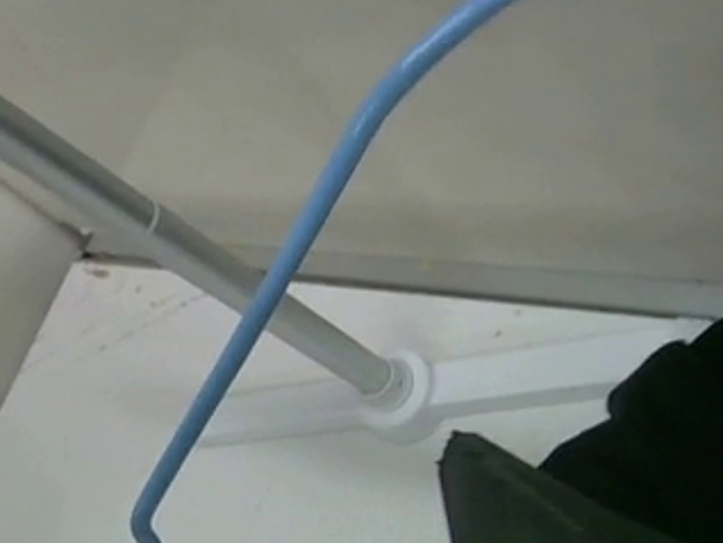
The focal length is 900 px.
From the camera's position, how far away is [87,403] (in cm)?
77.5

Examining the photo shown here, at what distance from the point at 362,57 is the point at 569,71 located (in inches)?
4.01

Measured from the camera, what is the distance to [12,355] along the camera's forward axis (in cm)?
93.3

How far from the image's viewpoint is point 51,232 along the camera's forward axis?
0.965 metres

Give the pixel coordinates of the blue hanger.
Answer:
(308, 237)

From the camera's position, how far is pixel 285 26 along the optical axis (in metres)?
0.455

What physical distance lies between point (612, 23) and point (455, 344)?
10.50 inches

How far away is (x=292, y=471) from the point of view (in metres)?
0.613

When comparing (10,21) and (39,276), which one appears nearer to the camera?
(10,21)

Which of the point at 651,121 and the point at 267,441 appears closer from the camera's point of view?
the point at 651,121

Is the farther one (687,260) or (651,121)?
(687,260)

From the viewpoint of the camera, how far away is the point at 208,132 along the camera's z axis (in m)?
0.598

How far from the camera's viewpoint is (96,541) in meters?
0.677

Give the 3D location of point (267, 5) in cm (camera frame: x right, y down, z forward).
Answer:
(-4.7, -12.9, 44.4)

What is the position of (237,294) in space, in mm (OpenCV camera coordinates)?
(-62, 11, 448)

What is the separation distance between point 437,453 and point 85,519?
0.317m

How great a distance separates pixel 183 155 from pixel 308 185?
0.103m

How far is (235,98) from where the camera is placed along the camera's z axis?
54.2 cm
